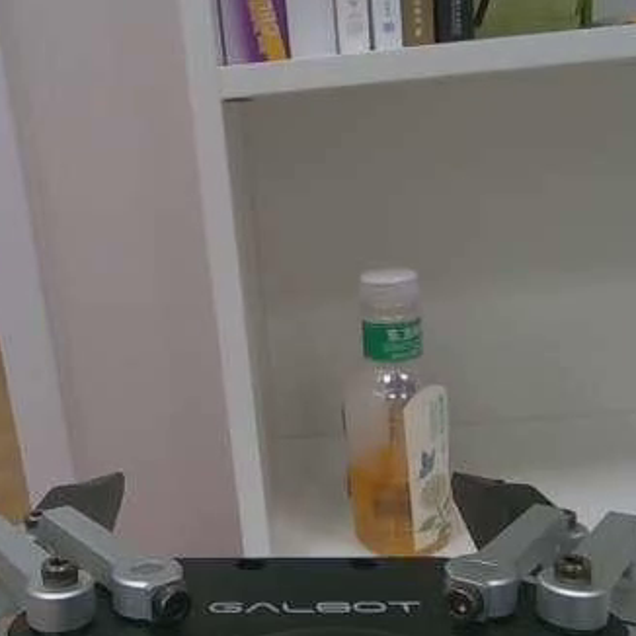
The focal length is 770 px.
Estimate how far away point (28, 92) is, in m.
0.695
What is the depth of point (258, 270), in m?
0.715
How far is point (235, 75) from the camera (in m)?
0.448
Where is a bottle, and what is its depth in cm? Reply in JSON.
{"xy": [393, 412], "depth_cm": 51.4}
